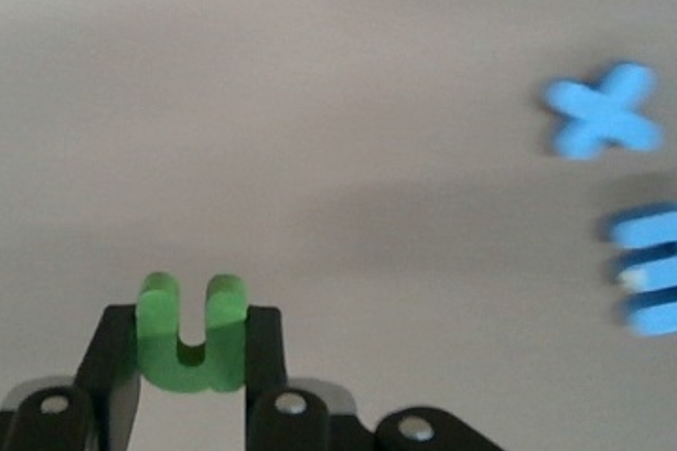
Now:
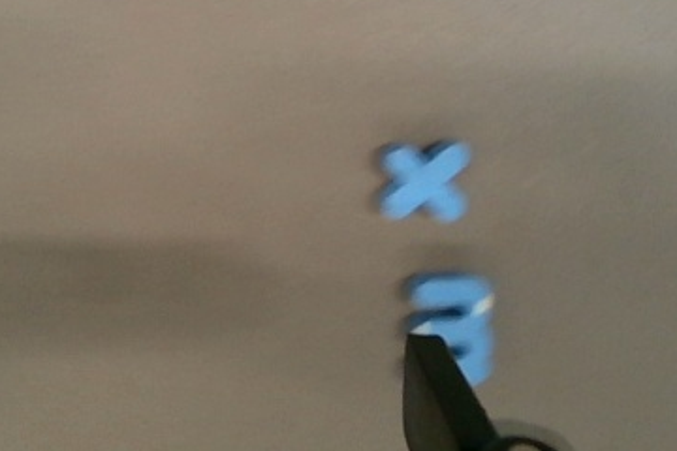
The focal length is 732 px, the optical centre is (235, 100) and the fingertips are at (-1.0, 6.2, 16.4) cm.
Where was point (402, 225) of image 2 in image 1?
[590, 162]
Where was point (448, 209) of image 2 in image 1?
[639, 137]
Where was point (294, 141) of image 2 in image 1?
[444, 100]
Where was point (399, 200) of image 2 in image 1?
[579, 136]
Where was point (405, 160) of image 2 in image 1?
[575, 95]
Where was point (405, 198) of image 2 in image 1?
[584, 133]
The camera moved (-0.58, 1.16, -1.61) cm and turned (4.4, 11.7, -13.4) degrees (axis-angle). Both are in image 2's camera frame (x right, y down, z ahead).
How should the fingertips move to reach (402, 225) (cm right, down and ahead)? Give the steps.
Same point in image 1: (590, 162)
Lens distortion: small
Without the rotation = (590, 162) rotated by (-4.4, -11.7, 13.4) degrees = (396, 272)
Parallax in y = 272 - 225 = 47 px
Pixels from centre = 272 - 100 = 172 px
Depth = (focal length × move down - pixels from centre × move ahead) / parallax = (732 × 1.16 - 172 × (-1.61)) / 47 = (849.12 - (-276.92)) / 47 = 1126.04 / 47 = 24.0 cm
Right of the camera = (x - centre x) × depth / focal length = (402 - 235) × 24.0 / 732 = 5.5 cm
Down from the camera = (y - centre y) × depth / focal length = (225 - 100) × 24.0 / 732 = 4.1 cm
Offset = (right, down, depth) - fingertips = (5.5, 4.1, 24.0) - (-1.0, 6.2, 16.4) = (6.5, -2.1, 7.6) cm
Is that point where the fingertips would close? no
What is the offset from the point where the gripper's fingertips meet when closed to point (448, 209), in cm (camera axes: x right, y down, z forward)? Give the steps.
Same point in image 1: (639, 137)
Lens distortion: small
Without the rotation = (639, 137) rotated by (-4.4, -11.7, 13.4) degrees = (442, 258)
Parallax in y = 258 - 209 = 49 px
Pixels from centre = 258 - 100 = 158 px
Depth = (focal length × move down - pixels from centre × move ahead) / parallax = (732 × 1.16 - 158 × (-1.61)) / 49 = (849.12 - (-254.38)) / 49 = 1103.5 / 49 = 22.5 cm
Right of the camera = (x - centre x) × depth / focal length = (448 - 235) × 22.5 / 732 = 6.5 cm
Down from the camera = (y - centre y) × depth / focal length = (209 - 100) × 22.5 / 732 = 3.4 cm
Offset = (right, down, depth) - fingertips = (6.5, 3.4, 22.5) - (-1.0, 6.2, 16.4) = (7.5, -2.8, 6.1) cm
Is that point where the fingertips would close? no
